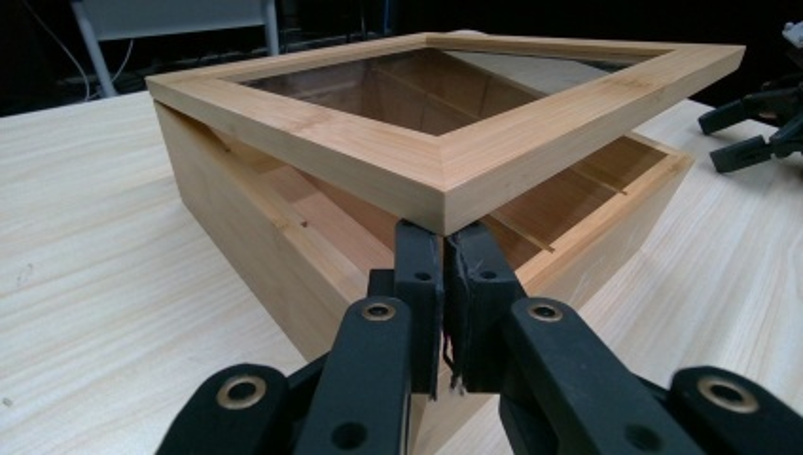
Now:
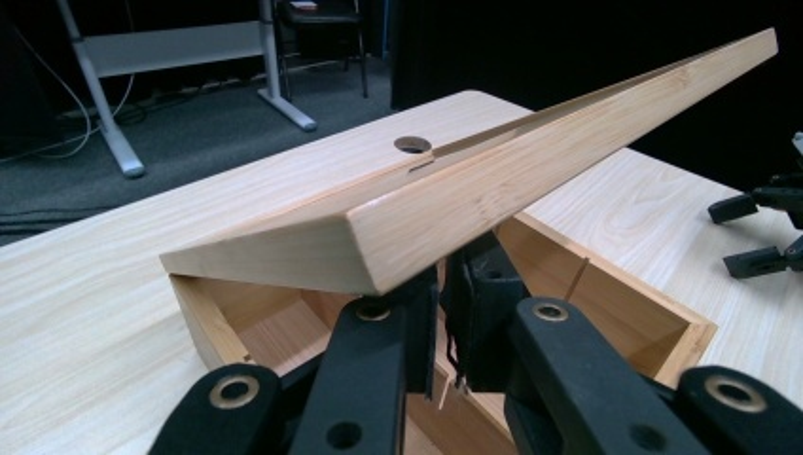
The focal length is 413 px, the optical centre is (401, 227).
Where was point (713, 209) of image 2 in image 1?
[703, 119]
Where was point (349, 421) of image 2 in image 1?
on the gripper
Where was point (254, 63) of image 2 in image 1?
[255, 34]
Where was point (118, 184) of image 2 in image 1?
hidden
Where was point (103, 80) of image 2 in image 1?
[102, 44]
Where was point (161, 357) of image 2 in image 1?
[147, 202]
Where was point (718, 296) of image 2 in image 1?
[703, 186]
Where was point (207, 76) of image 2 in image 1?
[206, 48]
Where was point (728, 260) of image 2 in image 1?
[714, 154]
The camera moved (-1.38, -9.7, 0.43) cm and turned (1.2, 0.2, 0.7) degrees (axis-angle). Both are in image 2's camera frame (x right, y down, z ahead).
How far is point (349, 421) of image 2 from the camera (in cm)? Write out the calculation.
In image 1: it moves with the camera, so can't triangulate
Estimated depth ≈ 5.0 cm
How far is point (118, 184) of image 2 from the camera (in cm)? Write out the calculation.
In image 1: hidden, so can't triangulate
Estimated depth ≈ 151.8 cm
